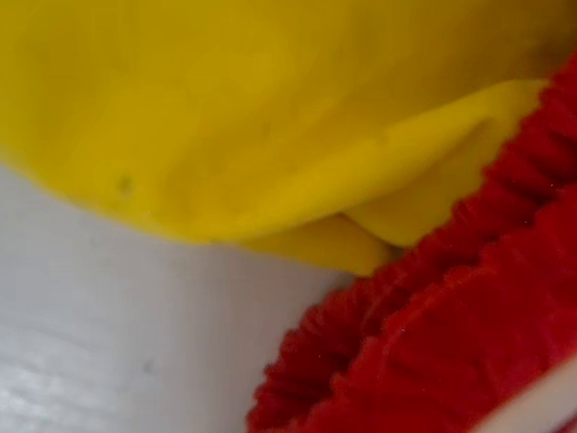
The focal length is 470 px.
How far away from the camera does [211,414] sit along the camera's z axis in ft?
0.305

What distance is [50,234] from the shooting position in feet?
0.275

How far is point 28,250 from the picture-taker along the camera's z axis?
0.084 metres

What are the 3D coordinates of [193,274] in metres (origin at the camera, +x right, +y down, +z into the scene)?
(-0.015, 0.009, 0.087)

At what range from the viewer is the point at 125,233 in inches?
3.32

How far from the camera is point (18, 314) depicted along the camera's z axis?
86 millimetres

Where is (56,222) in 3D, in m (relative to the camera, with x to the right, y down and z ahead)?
(-0.033, 0.001, 0.083)

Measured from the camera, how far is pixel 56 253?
8.5cm

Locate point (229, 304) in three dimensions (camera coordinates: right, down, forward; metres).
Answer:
(-0.009, 0.014, 0.089)

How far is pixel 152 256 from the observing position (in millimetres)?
85

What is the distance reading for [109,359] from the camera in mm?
89

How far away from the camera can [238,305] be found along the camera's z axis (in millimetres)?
89
